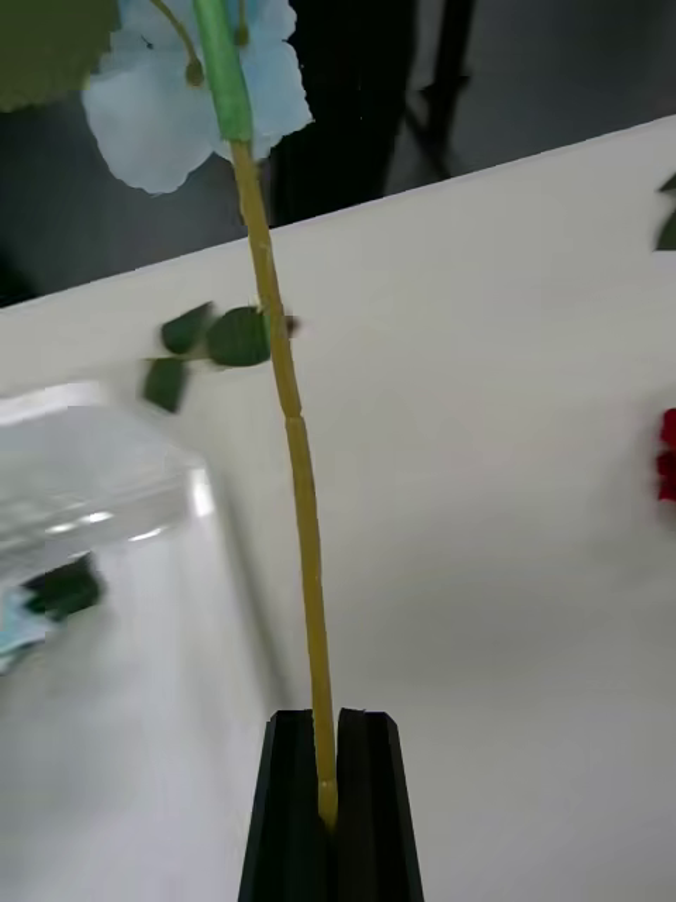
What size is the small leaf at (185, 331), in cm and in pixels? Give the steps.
Physical span ≈ 4.0 cm
Edges: (163, 344), (210, 319)
Span in pixels = √((210 - 163)² + (344 - 319)²) = 53 px
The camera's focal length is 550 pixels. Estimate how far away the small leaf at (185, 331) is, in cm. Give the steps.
Distance from the camera = focal length · physical span / span in pixels = 550 · 4.0 / 53 = 41.5 cm
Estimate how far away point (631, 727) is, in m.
0.323
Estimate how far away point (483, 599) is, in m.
0.350
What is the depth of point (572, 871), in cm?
29.8
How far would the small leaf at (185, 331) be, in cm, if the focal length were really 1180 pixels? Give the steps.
Distance from the camera = focal length · physical span / span in pixels = 1180 · 4.0 / 53 = 89.1 cm
